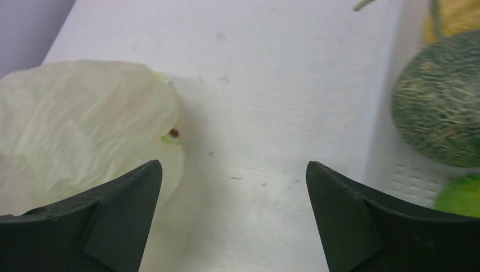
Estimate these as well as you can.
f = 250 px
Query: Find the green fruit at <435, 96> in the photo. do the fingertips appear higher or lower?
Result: Lower
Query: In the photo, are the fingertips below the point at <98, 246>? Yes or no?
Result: No
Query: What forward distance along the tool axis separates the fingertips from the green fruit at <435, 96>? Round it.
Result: Approx. 6 cm
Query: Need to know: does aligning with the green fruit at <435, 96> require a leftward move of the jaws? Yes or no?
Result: No
